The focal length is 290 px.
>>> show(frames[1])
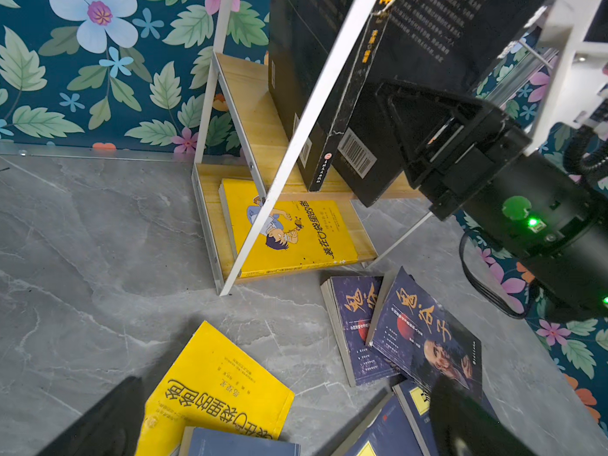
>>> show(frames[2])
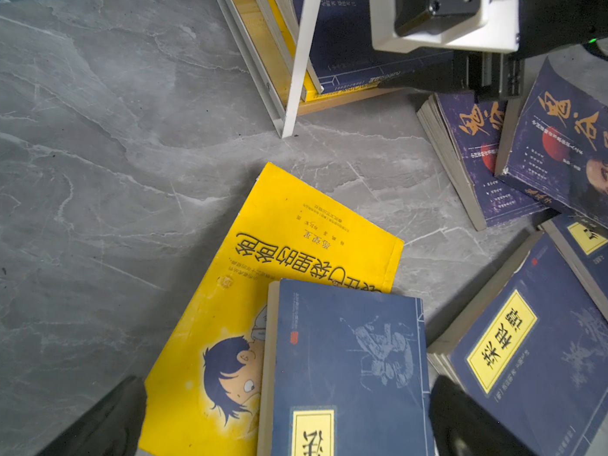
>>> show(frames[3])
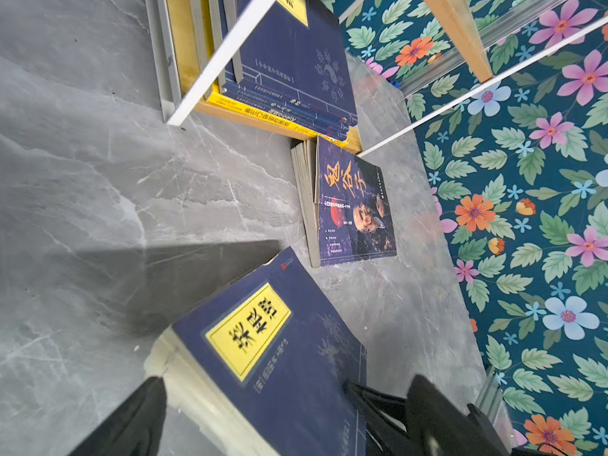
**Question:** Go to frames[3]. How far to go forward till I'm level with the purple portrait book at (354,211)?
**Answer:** Roughly 321 mm.

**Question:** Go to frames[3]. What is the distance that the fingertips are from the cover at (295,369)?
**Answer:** approx 100 mm

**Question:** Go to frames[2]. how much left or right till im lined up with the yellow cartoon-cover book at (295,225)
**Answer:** Should be 8 mm to the right.

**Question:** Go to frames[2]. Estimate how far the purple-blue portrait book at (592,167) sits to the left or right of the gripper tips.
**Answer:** Just about 337 mm to the right.

